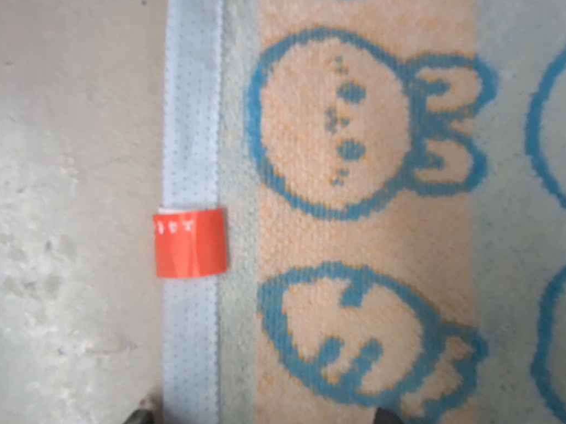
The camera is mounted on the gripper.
1. The orange tag: which way does the towel at pixel 503,99 have to move to get there, right or left?
left
2. With respect to the picture, does the orange tag head down or up to reach the towel at pixel 503,99?
up
3. Is a gripper opening of 3.3cm too small to fit around the orange tag? Yes or no?
no
